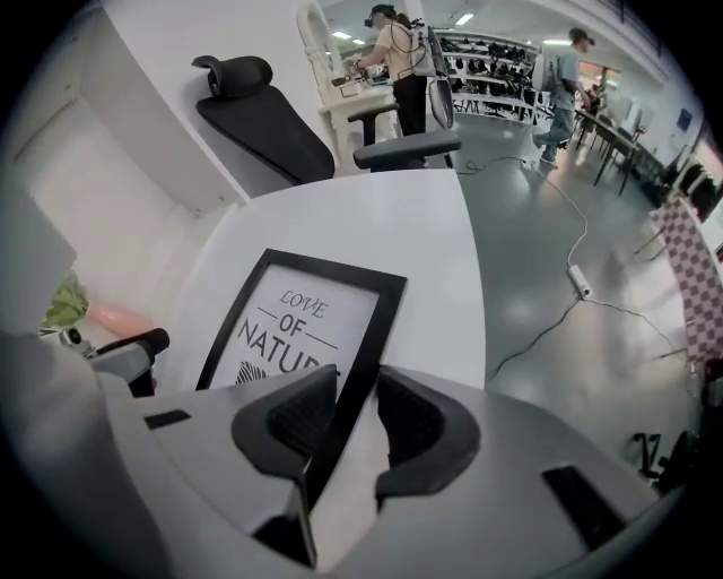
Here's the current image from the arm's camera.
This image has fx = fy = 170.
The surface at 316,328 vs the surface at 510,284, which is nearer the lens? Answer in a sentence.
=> Of the surface at 316,328 and the surface at 510,284, the lower depth value goes to the surface at 316,328.
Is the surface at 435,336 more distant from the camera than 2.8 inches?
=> Yes
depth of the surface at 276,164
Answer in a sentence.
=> The distance from the camera to the surface at 276,164 comes out to 14.5 inches.
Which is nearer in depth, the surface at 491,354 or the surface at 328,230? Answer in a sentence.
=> Between the surface at 491,354 and the surface at 328,230, the one that comes first in depth is the surface at 328,230.
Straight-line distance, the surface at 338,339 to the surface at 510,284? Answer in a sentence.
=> The distance from the surface at 338,339 to the surface at 510,284 is 48.8 inches.
